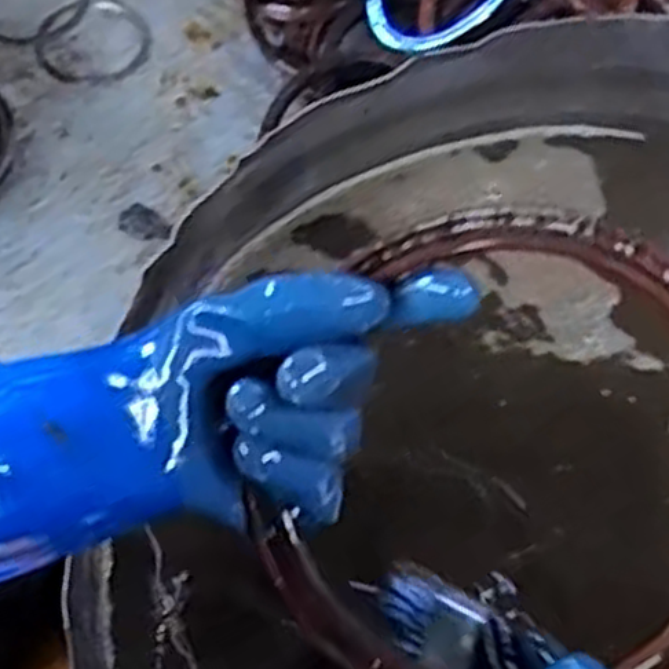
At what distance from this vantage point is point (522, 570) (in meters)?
0.529

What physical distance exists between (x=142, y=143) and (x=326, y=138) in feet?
1.512

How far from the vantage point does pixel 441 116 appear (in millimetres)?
626

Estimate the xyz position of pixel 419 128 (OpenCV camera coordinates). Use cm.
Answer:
(5.0, -12.2, 62.4)

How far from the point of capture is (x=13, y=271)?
0.930m

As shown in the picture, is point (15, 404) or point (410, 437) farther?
point (410, 437)

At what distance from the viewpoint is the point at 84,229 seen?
95.0 cm

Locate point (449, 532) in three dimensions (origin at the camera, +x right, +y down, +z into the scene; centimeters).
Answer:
(6.2, 10.7, 53.8)

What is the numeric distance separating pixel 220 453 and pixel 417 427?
0.664ft

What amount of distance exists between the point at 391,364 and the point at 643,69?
230 mm

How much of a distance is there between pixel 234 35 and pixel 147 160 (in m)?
0.202

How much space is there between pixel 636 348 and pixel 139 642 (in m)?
0.325

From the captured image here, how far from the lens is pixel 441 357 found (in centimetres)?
58.3

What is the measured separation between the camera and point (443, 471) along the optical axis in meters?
0.553

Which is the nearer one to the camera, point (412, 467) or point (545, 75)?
point (412, 467)

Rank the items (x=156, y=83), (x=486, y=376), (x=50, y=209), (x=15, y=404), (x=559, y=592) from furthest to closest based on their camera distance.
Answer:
(x=156, y=83), (x=50, y=209), (x=486, y=376), (x=559, y=592), (x=15, y=404)

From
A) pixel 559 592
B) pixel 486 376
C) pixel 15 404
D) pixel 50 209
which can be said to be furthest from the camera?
pixel 50 209

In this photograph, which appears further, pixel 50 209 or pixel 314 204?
pixel 50 209

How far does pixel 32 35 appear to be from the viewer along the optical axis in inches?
41.84

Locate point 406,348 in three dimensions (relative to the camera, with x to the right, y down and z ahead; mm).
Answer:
(41, 9, 586)

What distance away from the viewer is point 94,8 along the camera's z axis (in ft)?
3.568

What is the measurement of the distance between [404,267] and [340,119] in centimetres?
21.2

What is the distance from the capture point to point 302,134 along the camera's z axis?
1.860 feet
